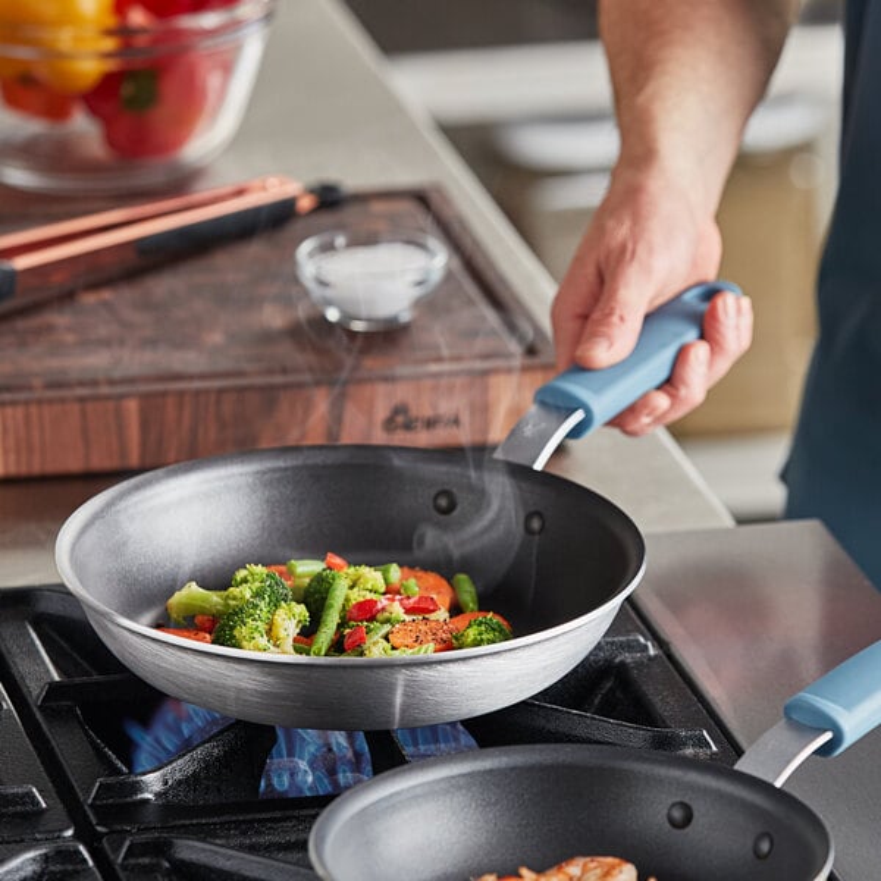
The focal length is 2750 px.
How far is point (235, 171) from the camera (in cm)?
178.7
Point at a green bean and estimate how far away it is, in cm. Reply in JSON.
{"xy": [329, 615], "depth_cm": 111.4}
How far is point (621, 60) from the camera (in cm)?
146.9
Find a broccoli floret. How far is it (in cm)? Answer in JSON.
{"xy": [204, 601], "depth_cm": 114.5}
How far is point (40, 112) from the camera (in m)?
1.69
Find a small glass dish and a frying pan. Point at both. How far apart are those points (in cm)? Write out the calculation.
Small glass dish: at (370, 275), depth ≈ 143.5 cm
Frying pan: at (379, 523), depth ≈ 122.4 cm
Offset across the image ≈ 12.4 cm
Depth offset = 143.5 − 122.4 = 21.1 cm
Straight-line distance = √(offset across the image² + depth offset²) = √(12.4² + 21.1²) = 24.5 cm
